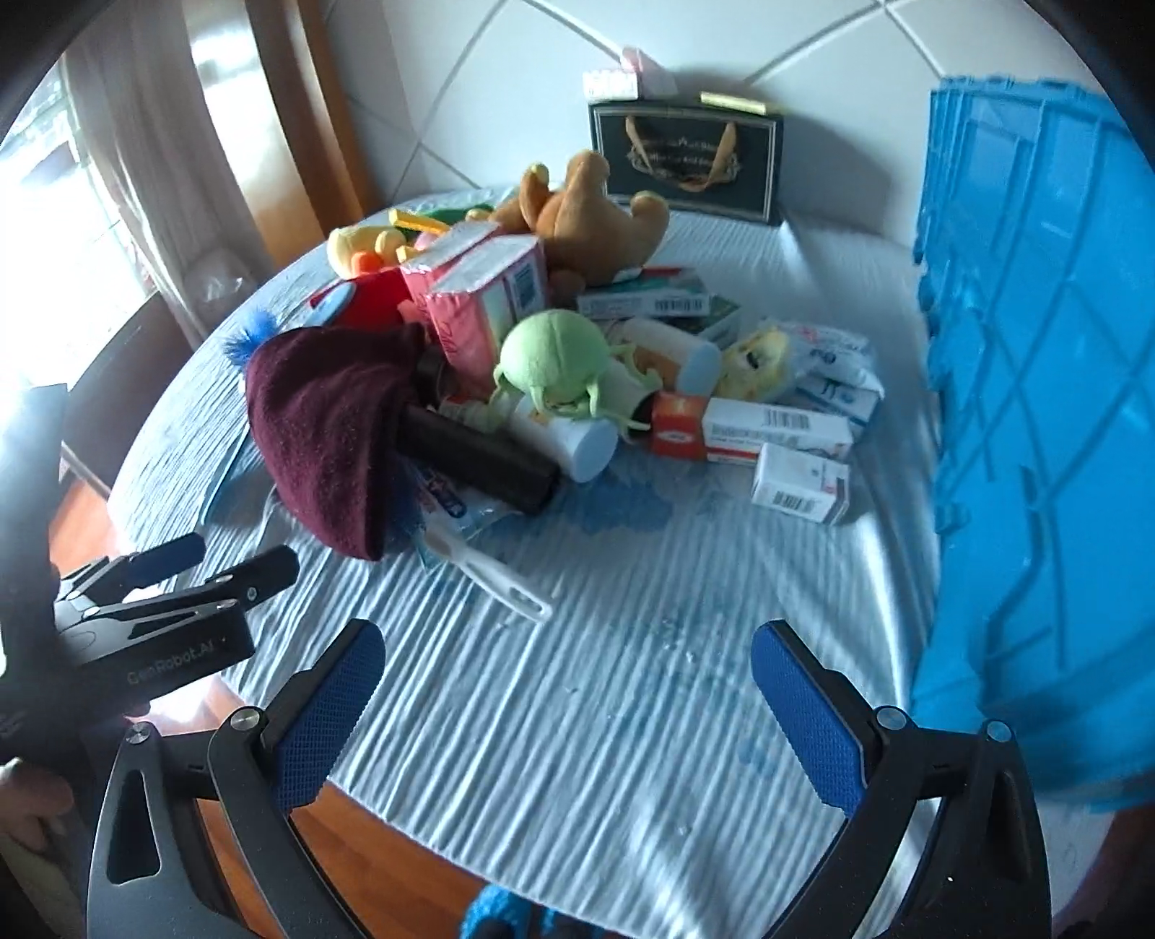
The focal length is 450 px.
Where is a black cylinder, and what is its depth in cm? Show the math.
Pixel: (477, 452)
Endpoints: (462, 482), (486, 434)
Size in pixels = sqrt((486 - 462)^2 + (482 - 434)^2) = 54 px
Actual size ≈ 3.4 cm
Distance from the camera = focal length * actual size / size in pixels = 450 * 3.4 / 54 = 28.3 cm
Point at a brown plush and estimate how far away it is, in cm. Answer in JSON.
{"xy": [593, 217], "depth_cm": 27.9}
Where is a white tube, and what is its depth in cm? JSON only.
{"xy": [578, 441], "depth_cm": 26.3}
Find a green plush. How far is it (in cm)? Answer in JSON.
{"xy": [553, 362], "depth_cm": 24.9}
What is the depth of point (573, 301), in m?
0.320
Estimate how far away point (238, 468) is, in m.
0.356
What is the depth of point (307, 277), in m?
0.617
